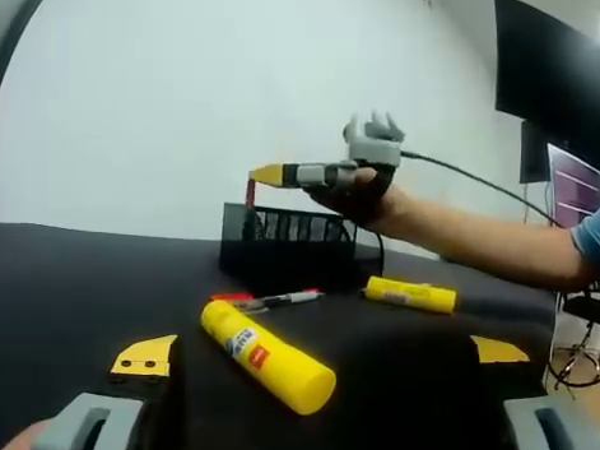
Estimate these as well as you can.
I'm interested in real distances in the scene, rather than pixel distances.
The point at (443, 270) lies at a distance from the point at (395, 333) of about 39.8cm.
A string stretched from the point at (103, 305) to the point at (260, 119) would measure 63.7cm.
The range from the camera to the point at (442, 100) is 119.2cm.
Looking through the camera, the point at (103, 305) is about 18.9cm away.
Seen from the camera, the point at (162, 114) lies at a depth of 55.8cm.
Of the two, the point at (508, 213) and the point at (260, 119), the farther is the point at (508, 213).
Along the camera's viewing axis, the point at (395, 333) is 22.2cm out.
